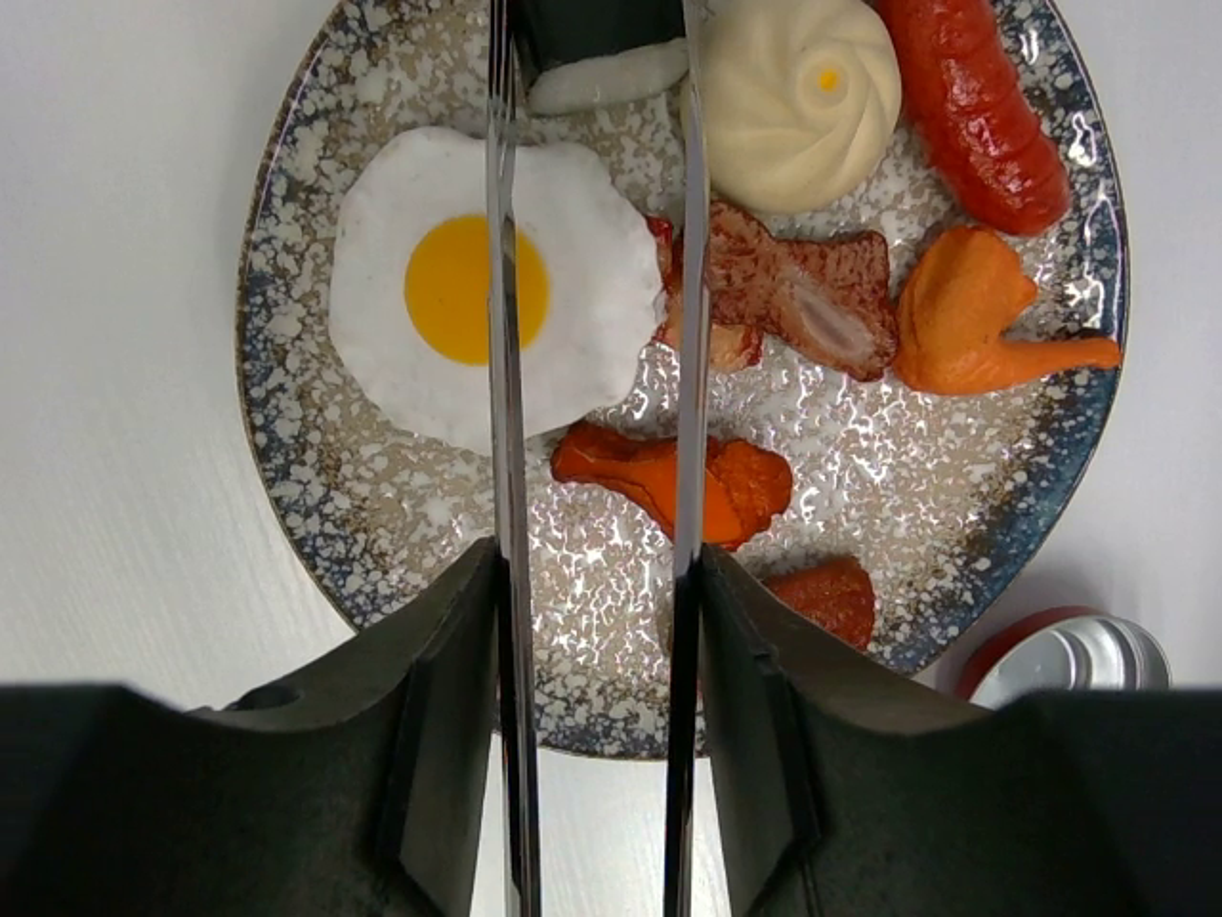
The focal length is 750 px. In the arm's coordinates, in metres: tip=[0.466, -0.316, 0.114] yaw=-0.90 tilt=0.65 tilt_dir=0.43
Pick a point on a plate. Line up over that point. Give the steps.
Plate: pixel (940, 491)
Spot straight below the gripper: (561, 469)
Offset right in the picture ≈ 0.134 m
Offset up in the picture ≈ -0.016 m
Picture right, in the arm's axes = (cos(yaw), sin(yaw)) = (cos(-0.90), sin(-0.90)) = (0.622, -0.783)
Picture up, in the arm's axes = (-sin(yaw), cos(yaw)) = (0.783, 0.622)
Move = offset right × picture right + offset up × picture up = 0.134 × (0.622, -0.783) + (-0.016) × (0.783, 0.622) = (0.071, -0.115) m
Goal = tip + move = (0.466, -0.316) + (0.071, -0.115) = (0.537, -0.431) m
Length of the move = √(0.071² + (-0.115)²) = 0.135 m
Lined up before the move (within 0.02 m)? 0.135 ≥ 0.02, so no
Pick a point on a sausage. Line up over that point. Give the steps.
Sausage: pixel (969, 113)
Spot straight below the gripper: (561, 469)
Offset right in the picture ≈ 0.109 m
Offset up in the picture ≈ 0.100 m
Picture right, in the arm's axes = (cos(yaw), sin(yaw)) = (cos(-0.90), sin(-0.90)) = (0.622, -0.783)
Picture up, in the arm's axes = (-sin(yaw), cos(yaw)) = (0.783, 0.622)
Move = offset right × picture right + offset up × picture up = 0.109 × (0.622, -0.783) + 0.100 × (0.783, 0.622) = (0.146, -0.023) m
Goal = tip + move = (0.466, -0.316) + (0.146, -0.023) = (0.612, -0.339) m
Length of the move = √(0.146² + (-0.023)²) = 0.148 m
Lined up before the move (within 0.02 m)? 0.148 ≥ 0.02, so no
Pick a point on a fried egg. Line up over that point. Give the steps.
Fried egg: pixel (409, 276)
Spot straight below the gripper: (561, 469)
Offset right in the picture ≈ -0.041 m
Offset up in the picture ≈ 0.056 m
Picture right, in the arm's axes = (cos(yaw), sin(yaw)) = (cos(-0.90), sin(-0.90)) = (0.622, -0.783)
Picture up, in the arm's axes = (-sin(yaw), cos(yaw)) = (0.783, 0.622)
Move = offset right × picture right + offset up × picture up = -0.041 × (0.622, -0.783) + 0.056 × (0.783, 0.622) = (0.018, 0.067) m
Goal = tip + move = (0.466, -0.316) + (0.018, 0.067) = (0.484, -0.249) m
Length of the move = √(0.018² + 0.067²) = 0.069 m
Lined up before the move (within 0.02 m)? 0.069 ≥ 0.02, so no
